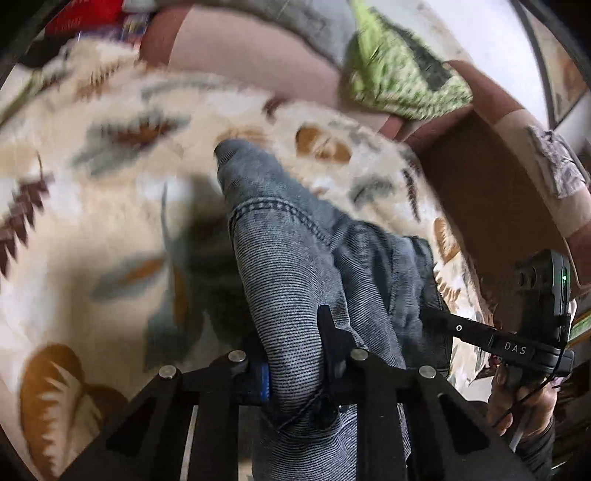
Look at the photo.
| the spot at (179,194) distance to camera | 0.192 meters |
| closer one (the leaf-patterned blanket near (111,230), the grey jeans near (296,259)) | The grey jeans |
| the spot at (209,88) depth (from camera) | 0.311 meters |
| measured depth of the spot at (448,257) | 0.436 meters |
